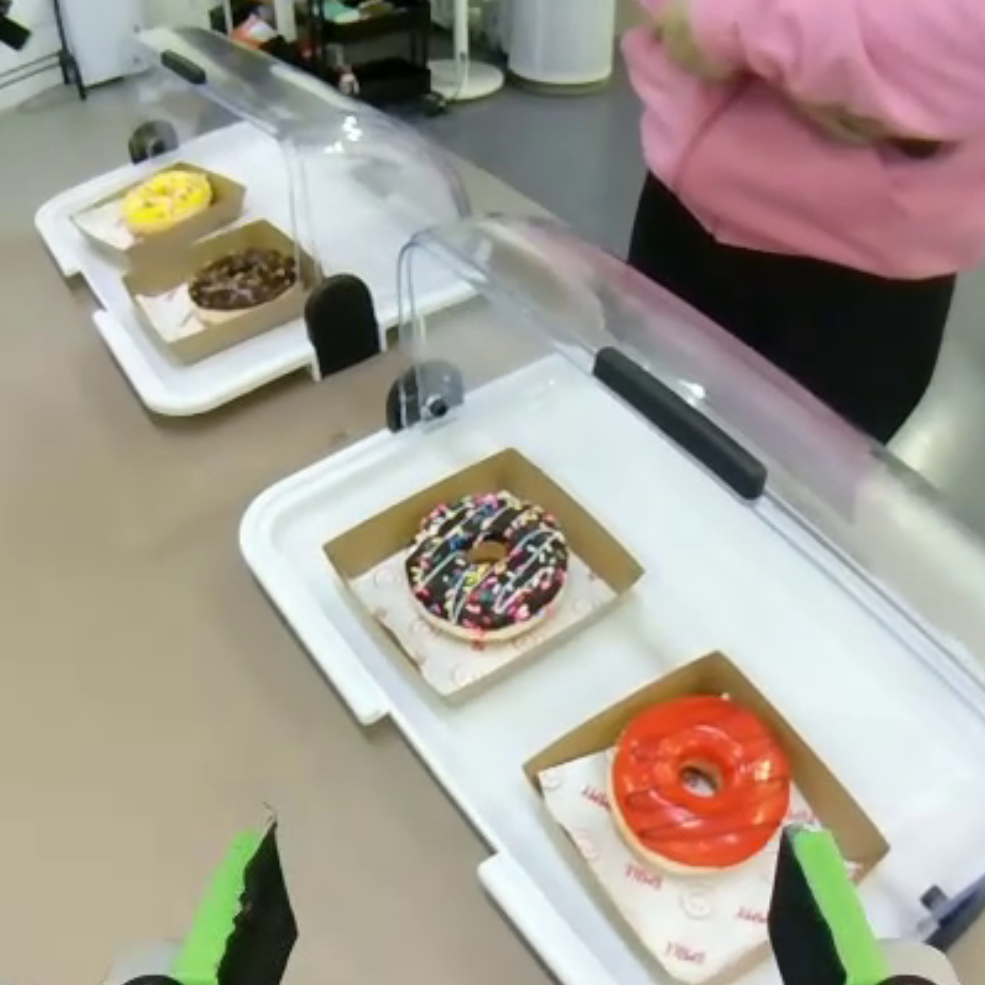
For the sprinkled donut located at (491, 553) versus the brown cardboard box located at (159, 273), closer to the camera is the sprinkled donut.
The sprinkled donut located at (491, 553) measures 8.8 cm across.
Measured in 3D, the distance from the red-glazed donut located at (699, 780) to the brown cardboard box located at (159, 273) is 61.2 cm.
